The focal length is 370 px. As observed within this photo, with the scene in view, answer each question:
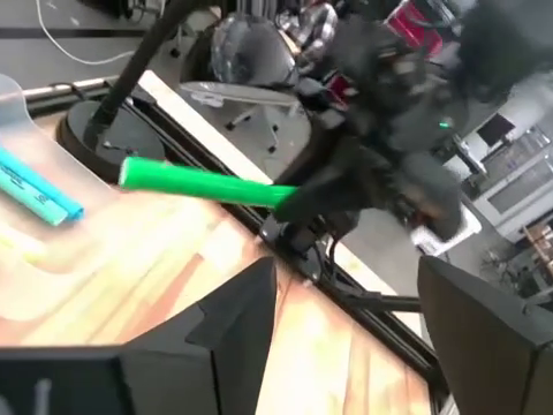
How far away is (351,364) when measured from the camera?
0.550 m

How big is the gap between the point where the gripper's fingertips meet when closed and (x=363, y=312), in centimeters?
56.7

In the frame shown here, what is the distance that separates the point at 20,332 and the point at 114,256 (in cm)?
11.5

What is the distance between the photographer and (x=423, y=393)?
0.623m

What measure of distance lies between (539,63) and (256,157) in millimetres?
2659

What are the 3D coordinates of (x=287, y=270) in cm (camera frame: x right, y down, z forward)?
(1.9, 10.1, 60.2)

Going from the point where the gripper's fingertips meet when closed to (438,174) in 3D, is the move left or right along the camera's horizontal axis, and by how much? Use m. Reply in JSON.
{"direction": "right", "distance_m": 0.075}

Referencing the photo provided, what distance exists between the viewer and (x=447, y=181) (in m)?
0.209

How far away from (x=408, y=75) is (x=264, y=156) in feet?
8.910

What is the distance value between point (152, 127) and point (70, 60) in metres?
1.882

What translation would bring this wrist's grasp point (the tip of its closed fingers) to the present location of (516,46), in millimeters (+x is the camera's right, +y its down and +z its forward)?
(115, -112, 92)

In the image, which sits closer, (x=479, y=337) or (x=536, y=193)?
(x=479, y=337)

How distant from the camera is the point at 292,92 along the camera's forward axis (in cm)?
36.1

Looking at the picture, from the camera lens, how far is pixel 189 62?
14.88 inches

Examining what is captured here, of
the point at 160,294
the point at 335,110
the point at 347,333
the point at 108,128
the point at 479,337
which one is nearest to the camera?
the point at 479,337

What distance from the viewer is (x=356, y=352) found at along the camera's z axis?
1.903 ft

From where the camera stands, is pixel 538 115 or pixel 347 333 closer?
pixel 347 333

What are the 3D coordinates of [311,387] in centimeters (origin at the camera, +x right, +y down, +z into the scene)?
(4.5, 23.1, 47.1)

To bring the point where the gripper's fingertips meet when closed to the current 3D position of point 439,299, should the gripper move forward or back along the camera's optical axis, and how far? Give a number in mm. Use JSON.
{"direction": "back", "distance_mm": 20}

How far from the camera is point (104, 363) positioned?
1.45 inches

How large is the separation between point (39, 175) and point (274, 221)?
0.326m

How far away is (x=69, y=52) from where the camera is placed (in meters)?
2.146

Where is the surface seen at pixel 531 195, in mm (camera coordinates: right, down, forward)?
(3550, -171, 4822)

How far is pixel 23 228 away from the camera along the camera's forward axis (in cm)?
37.4

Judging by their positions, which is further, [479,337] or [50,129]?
[50,129]

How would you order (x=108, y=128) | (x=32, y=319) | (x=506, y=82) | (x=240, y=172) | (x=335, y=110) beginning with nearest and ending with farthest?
(x=506, y=82) < (x=335, y=110) < (x=32, y=319) < (x=108, y=128) < (x=240, y=172)

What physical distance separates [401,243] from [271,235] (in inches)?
130.66
